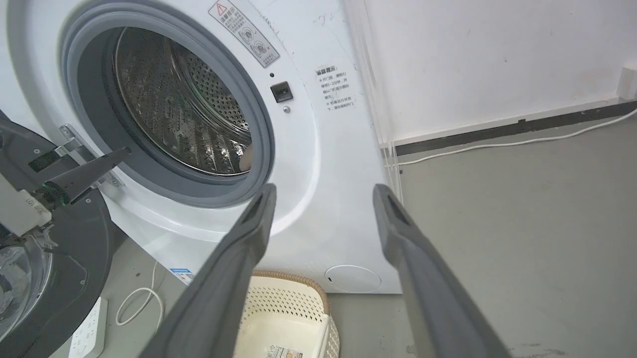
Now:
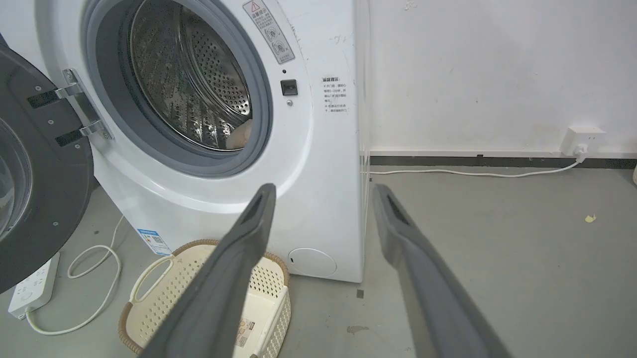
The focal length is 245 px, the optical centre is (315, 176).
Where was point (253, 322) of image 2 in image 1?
[300, 353]
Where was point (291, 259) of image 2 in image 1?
[329, 279]
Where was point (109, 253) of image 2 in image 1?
[151, 295]
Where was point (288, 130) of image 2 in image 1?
[292, 141]
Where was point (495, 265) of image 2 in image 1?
[570, 246]
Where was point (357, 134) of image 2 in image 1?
[373, 128]
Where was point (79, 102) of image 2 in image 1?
[82, 155]
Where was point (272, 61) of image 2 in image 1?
[256, 66]
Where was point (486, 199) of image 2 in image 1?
[541, 169]
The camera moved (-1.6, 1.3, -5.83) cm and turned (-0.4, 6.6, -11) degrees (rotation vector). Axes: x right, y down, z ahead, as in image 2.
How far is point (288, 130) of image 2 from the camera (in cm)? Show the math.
In image 1: (292, 141)
Lens distortion: small
With the camera's turn undone = (292, 141) rotated by (0.4, -6.6, 11) degrees = (271, 132)
Disparity in x = 271 - 288 = -17 px
Pixels from centre = 271 - 315 = -44 px
Depth = (focal length * move right - pixels from centre * move ahead) / disparity = (245 * (-1.6) - (-44) * (-5.83)) / (-17) = (-392 - 256.52) / (-17) = -648.52 / (-17) = 38.1 cm
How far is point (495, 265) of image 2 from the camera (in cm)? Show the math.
In image 1: (570, 246)
Lens distortion: too large to triangulate
Estimated depth ≈ 58.9 cm
